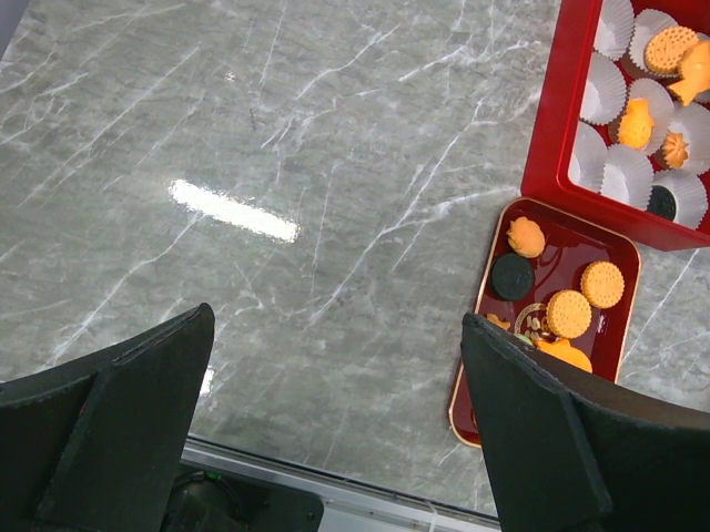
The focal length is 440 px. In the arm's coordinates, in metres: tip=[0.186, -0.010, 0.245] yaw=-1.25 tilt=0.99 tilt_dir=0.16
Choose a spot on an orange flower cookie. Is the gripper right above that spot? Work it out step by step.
Orange flower cookie: pixel (526, 238)
Where the gripper would land: (281, 312)
Error right in the image: about 0.225 m
Error up in the image: about 0.072 m
Image right, in the arm's axes = (cos(yaw), sin(yaw)) = (cos(-1.25), sin(-1.25)) = (0.315, -0.949)
Image up, in the arm's axes = (-sin(yaw), cos(yaw)) = (0.949, 0.315)
Move = error right * image right + error up * image up = 0.225 * (0.315, -0.949) + 0.072 * (0.949, 0.315) = (0.139, -0.191) m
Target = tip + move = (0.186, -0.010) + (0.139, -0.191) = (0.325, -0.201) m
Distance to move = sqrt(0.139^2 + (-0.191)^2) = 0.236 m
Lined up (within 0.02 m)? 0.236 >= 0.02, so no
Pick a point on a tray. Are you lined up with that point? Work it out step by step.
Tray: pixel (578, 243)
Where the gripper would land: (281, 312)
Error right in the image: about 0.301 m
Error up in the image: about 0.074 m
Image right, in the arm's axes = (cos(yaw), sin(yaw)) = (cos(-1.25), sin(-1.25)) = (0.315, -0.949)
Image up, in the arm's axes = (-sin(yaw), cos(yaw)) = (0.949, 0.315)
Move = error right * image right + error up * image up = 0.301 * (0.315, -0.949) + 0.074 * (0.949, 0.315) = (0.165, -0.262) m
Target = tip + move = (0.186, -0.010) + (0.165, -0.262) = (0.351, -0.272) m
Distance to move = sqrt(0.165^2 + (-0.262)^2) = 0.310 m
Lined up (within 0.02 m)? 0.310 >= 0.02, so no
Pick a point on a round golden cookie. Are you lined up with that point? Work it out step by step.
Round golden cookie: pixel (568, 307)
Where the gripper would land: (281, 312)
Error right in the image: about 0.278 m
Error up in the image: about 0.008 m
Image right, in the arm's axes = (cos(yaw), sin(yaw)) = (cos(-1.25), sin(-1.25)) = (0.315, -0.949)
Image up, in the arm's axes = (-sin(yaw), cos(yaw)) = (0.949, 0.315)
Move = error right * image right + error up * image up = 0.278 * (0.315, -0.949) + 0.008 * (0.949, 0.315) = (0.095, -0.261) m
Target = tip + move = (0.186, -0.010) + (0.095, -0.261) = (0.281, -0.271) m
Distance to move = sqrt(0.095^2 + (-0.261)^2) = 0.278 m
Lined up (within 0.02 m)? 0.278 >= 0.02, so no
